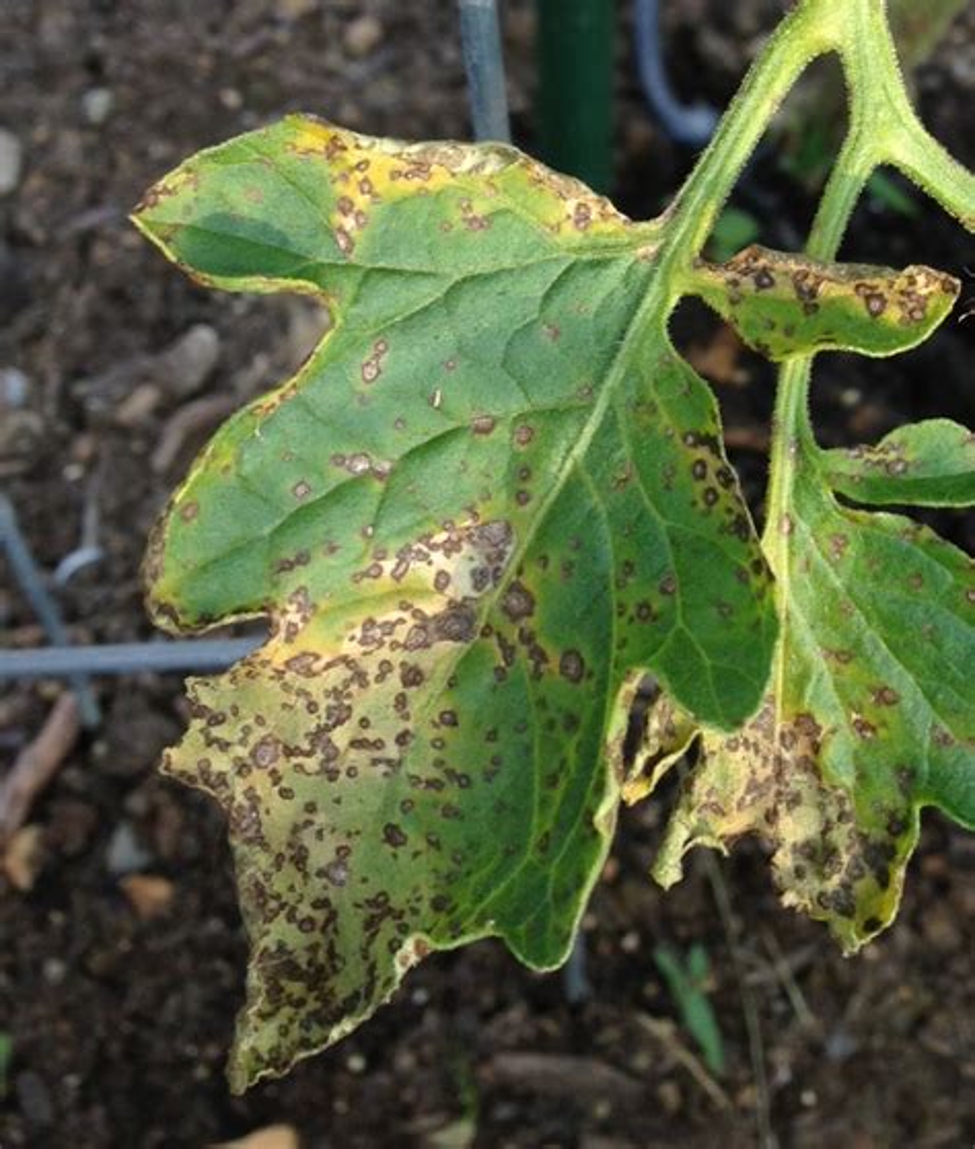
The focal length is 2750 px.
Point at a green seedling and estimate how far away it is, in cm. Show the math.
Pixel: (694, 999)
Edges: (669, 946), (720, 1076)
Span in the image = sqrt((720 - 669)**2 + (1076 - 946)**2) = 140 px
Physical span ~ 2.2 cm
Distance from the camera = focal length * physical span / span in the image = 2750 * 2.2 / 140 = 43.2 cm
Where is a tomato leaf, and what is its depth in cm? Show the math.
Pixel: (449, 545)
Edges: (358, 1022), (515, 151)
Span in the image = sqrt((515 - 358)**2 + (1022 - 151)**2) = 885 px
Physical span ~ 9.2 cm
Distance from the camera = focal length * physical span / span in the image = 2750 * 9.2 / 885 = 28.6 cm
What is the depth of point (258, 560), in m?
0.284
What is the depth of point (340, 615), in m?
0.287
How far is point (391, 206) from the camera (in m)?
0.283
